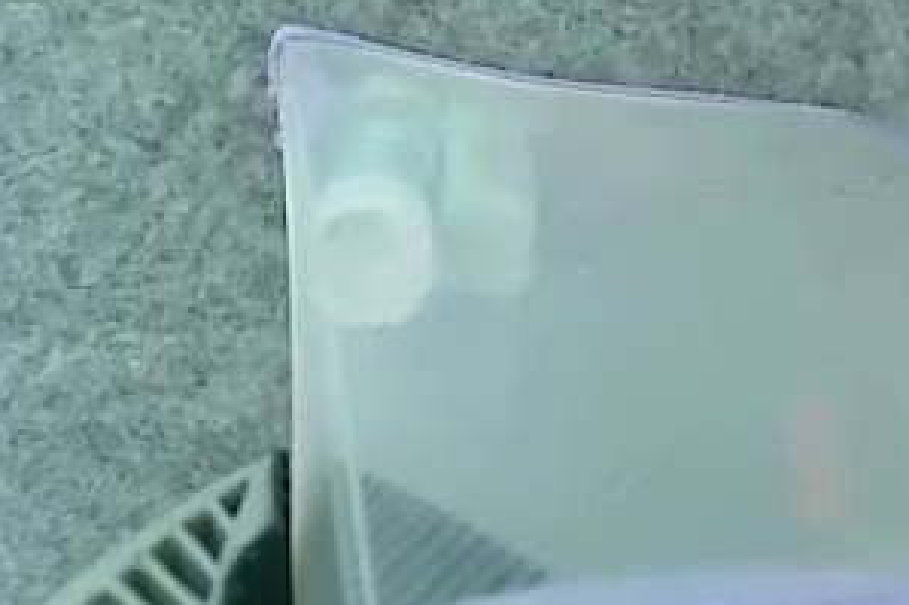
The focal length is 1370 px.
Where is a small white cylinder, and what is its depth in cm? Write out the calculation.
Pixel: (372, 232)
Opposite edges: (317, 200), (430, 203)
Apparent span = √((430 - 317)² + (203 - 200)²) = 113 px
Real span ≈ 2.2 cm
Depth = focal length · real span / apparent span = 1370 · 2.2 / 113 = 26.7 cm
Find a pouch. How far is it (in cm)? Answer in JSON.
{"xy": [712, 399], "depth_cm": 26.9}
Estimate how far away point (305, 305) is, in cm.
26.5
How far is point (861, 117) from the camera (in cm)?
30.3
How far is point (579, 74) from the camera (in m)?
0.289
